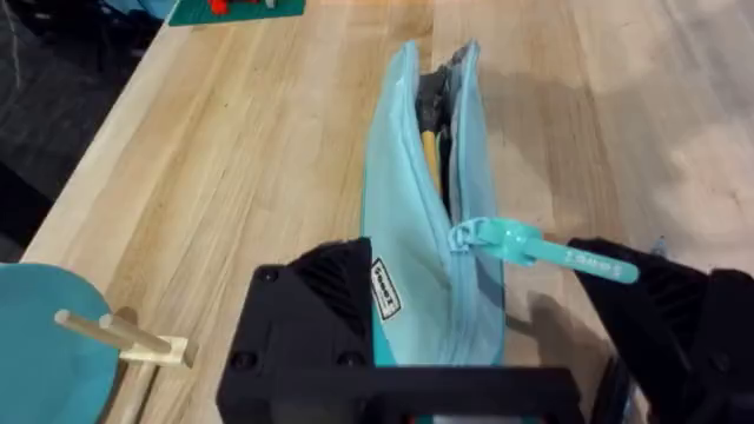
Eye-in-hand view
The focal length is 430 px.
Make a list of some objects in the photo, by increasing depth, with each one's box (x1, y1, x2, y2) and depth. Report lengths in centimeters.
1. light blue pencil case: [362, 41, 504, 366]; 19.6 cm
2. teal plate: [0, 264, 118, 424]; 23.1 cm

